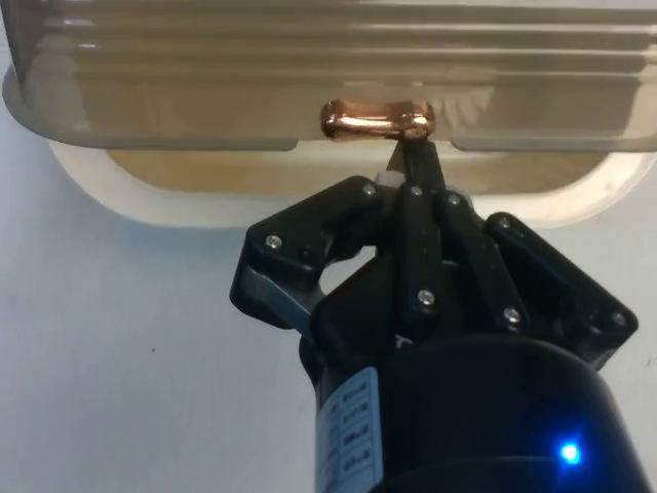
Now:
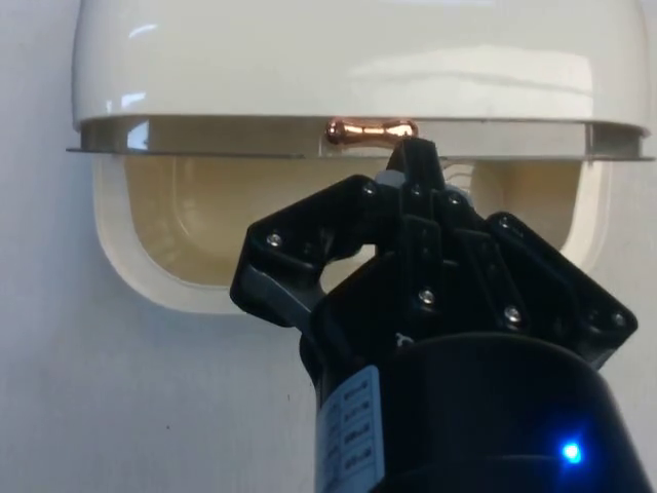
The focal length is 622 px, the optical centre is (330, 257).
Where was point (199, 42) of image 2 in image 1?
out of view
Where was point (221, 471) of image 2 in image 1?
[213, 397]
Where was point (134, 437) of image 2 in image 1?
[117, 361]
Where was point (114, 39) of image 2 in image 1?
out of view
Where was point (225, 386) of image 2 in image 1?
[213, 307]
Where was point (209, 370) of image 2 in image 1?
[196, 289]
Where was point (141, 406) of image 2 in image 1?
[121, 328]
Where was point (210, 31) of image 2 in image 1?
out of view
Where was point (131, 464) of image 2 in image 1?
[115, 389]
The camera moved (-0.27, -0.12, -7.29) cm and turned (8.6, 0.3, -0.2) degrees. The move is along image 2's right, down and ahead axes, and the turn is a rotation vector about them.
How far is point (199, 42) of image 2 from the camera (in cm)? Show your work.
In image 1: out of view, so can't triangulate
Estimated depth ~ 29.9 cm
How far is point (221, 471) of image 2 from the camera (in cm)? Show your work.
In image 1: (213, 397)
Lens distortion: small
Without the rotation = (213, 397) rotated by (-8.6, -0.3, 0.2) degrees = (203, 499)
Parallax in y = 499 - 471 = 28 px
Pixels from centre = 499 - 257 = 242 px
Depth = (focal length * move down - pixels from centre * move ahead) / parallax = (622 * (-0.12) - 242 * (-7.29)) / 28 = (-74.64 - (-1764.18)) / 28 = 1689.54 / 28 = 60.3 cm
